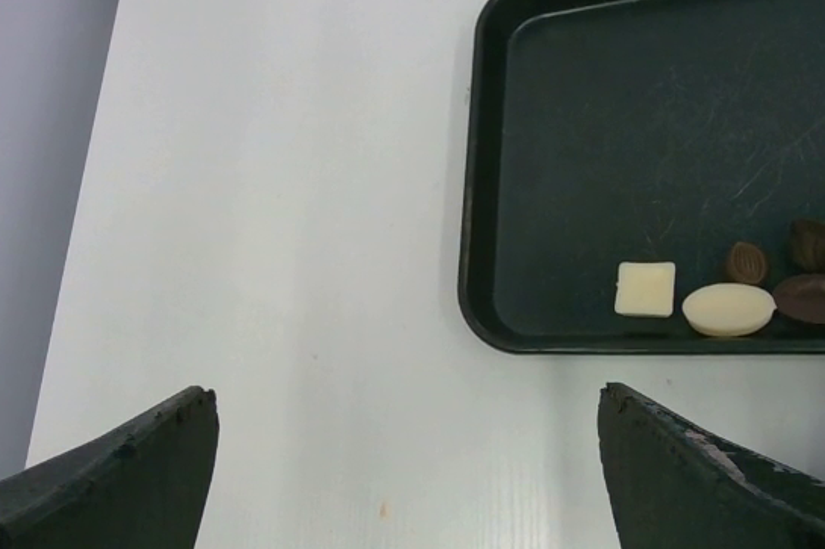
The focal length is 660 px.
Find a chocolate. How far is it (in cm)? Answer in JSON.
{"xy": [816, 298], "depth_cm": 29.7}
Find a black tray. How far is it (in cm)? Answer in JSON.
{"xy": [686, 76], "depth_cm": 36.9}
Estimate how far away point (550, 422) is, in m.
0.342
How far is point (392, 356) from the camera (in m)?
0.386
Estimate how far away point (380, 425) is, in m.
0.376
